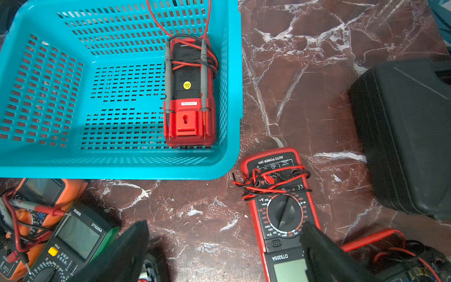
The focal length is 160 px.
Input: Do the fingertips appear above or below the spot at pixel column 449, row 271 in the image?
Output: The fingertips appear above the spot at pixel column 449, row 271 in the image.
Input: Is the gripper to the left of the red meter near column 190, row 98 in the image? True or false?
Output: False
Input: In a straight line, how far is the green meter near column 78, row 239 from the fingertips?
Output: Distance is 28.5 centimetres.
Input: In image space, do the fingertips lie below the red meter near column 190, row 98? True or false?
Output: True.
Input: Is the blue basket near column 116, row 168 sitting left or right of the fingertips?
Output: I'm going with left.
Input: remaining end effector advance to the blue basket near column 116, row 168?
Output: That'd be 8.3 centimetres.
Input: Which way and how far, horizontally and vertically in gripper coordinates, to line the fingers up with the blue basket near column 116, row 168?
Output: Shift 12.0 centimetres left and 2.0 centimetres down.
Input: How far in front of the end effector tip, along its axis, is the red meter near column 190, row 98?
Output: I'd say 18.7 centimetres.
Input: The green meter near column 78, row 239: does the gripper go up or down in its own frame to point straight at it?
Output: It's down in the gripper's frame.
